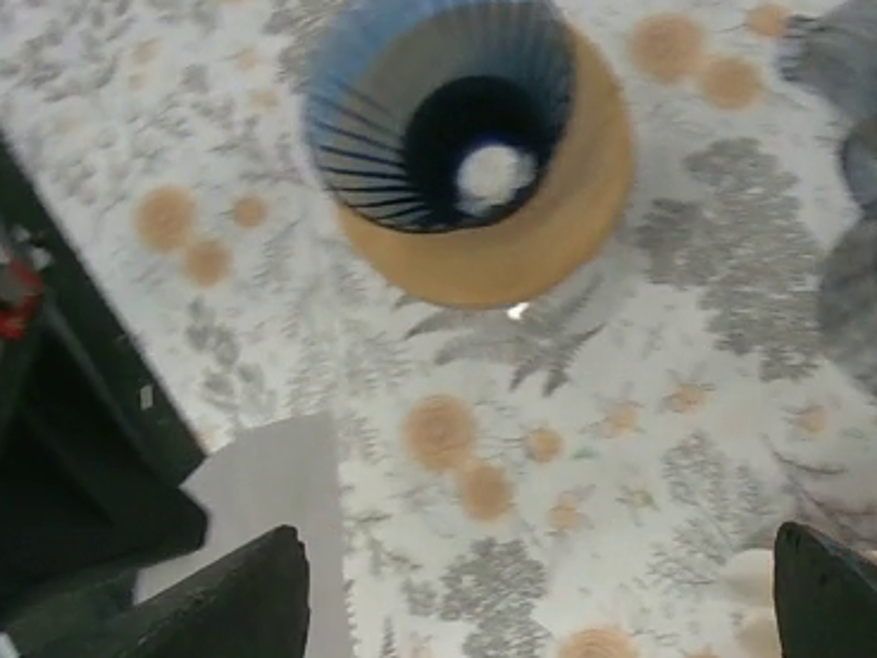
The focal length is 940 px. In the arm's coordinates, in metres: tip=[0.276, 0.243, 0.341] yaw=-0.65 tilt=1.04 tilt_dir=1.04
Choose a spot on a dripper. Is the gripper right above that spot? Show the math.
Dripper: pixel (449, 113)
Where the gripper would land: (676, 565)
Offset right in the image ≈ -0.074 m
Offset up in the image ≈ 0.174 m
Image right, in the arm's axes = (cos(yaw), sin(yaw)) = (cos(-0.65), sin(-0.65)) = (0.796, -0.605)
Image up, in the arm's axes = (-sin(yaw), cos(yaw)) = (0.605, 0.796)
Move = offset right × image right + offset up × image up = -0.074 × (0.796, -0.605) + 0.174 × (0.605, 0.796) = (0.046, 0.183) m
New position = tip + move = (0.276, 0.243) + (0.046, 0.183) = (0.322, 0.426) m
Length of the move = √(0.046² + 0.183²) = 0.189 m
Lined up (within 0.02 m)? 0.189 ≥ 0.02, so no
